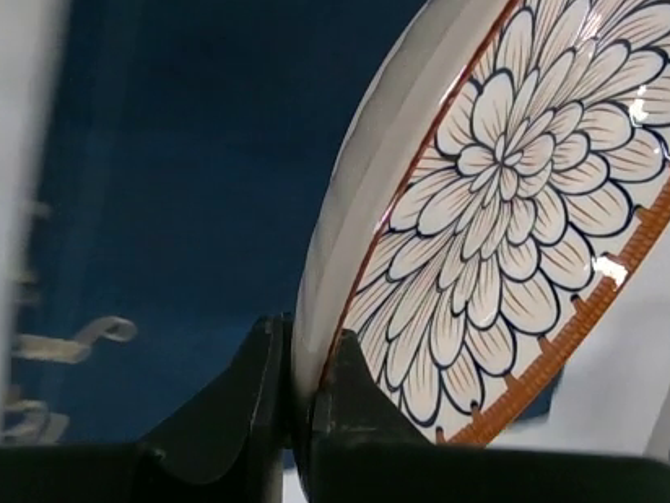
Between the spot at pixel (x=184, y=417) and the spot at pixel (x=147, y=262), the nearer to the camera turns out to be the spot at pixel (x=184, y=417).
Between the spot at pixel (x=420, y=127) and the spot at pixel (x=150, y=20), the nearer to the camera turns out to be the spot at pixel (x=420, y=127).
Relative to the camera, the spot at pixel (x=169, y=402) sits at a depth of 30.9 centimetres.
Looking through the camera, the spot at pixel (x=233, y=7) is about 27.1 centimetres away.
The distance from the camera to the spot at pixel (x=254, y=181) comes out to 30.3 centimetres.
